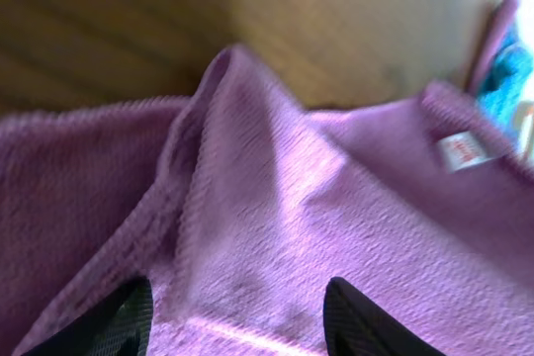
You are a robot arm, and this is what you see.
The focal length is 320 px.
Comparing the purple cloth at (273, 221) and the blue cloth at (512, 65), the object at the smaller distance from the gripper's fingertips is the purple cloth.
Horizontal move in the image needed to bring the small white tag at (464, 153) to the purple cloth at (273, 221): left.
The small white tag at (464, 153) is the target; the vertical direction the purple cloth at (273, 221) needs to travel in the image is up.
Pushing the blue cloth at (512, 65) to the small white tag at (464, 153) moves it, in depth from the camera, closer
